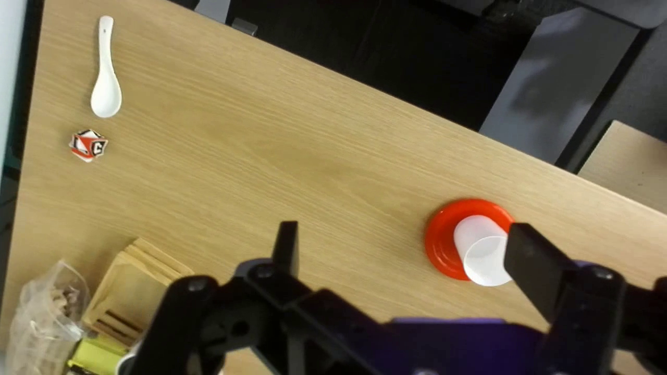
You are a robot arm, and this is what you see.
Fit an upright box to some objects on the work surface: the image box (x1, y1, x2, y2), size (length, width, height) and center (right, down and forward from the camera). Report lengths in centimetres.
- red and white die: [69, 129, 108, 162]; [4.5, 4.3, 2.7]; [-36.9, -6.6, 58.3] cm

